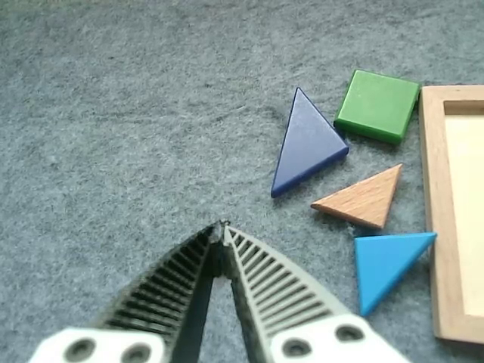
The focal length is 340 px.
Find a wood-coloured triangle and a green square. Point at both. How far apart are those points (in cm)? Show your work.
Wood-coloured triangle: pixel (361, 203), depth ~ 15.9 cm
Green square: pixel (376, 106), depth ~ 17.5 cm
Gap across the image ~ 5.1 cm
Depth gap = 17.5 - 15.9 = 1.6 cm
Total distance = sqrt(gap across the image**2 + depth gap**2) = sqrt(5.1**2 + 1.6**2) = 5.3 cm
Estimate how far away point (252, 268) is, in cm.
10.5
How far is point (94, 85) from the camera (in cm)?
23.4
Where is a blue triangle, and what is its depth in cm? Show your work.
Pixel: (313, 145)
Edge pixels: (283, 142), (343, 157)
Span in pixels = sqrt((343 - 283)**2 + (157 - 142)**2) = 62 px
Real span ~ 3.1 cm
Depth = focal length * real span / span in pixels = 340 * 3.1 / 62 = 17.0 cm
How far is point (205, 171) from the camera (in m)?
0.192
